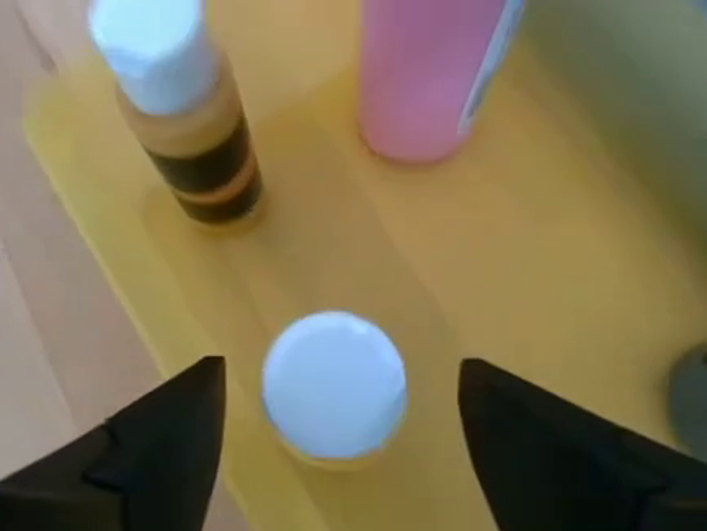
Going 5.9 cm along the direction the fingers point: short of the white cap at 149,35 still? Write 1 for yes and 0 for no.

0

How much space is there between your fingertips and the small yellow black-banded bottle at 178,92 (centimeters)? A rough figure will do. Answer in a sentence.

Measured from the fingertips, the small yellow black-banded bottle at 178,92 is 8 cm away.

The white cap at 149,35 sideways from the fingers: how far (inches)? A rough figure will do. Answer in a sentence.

To line the gripper up with the white cap at 149,35, it needs to move 2 in to the left.

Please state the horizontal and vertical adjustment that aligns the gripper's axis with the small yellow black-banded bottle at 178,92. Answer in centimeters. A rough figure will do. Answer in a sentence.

Aligning the claw with the small yellow black-banded bottle at 178,92 in gripper coordinates takes 4 cm to the left and 6 cm up.

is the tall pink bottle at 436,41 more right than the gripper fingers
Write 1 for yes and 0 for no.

1

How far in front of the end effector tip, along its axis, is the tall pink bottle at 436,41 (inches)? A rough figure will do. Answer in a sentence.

Along where the gripper points, the separation between its tips and the tall pink bottle at 436,41 is 3 in.

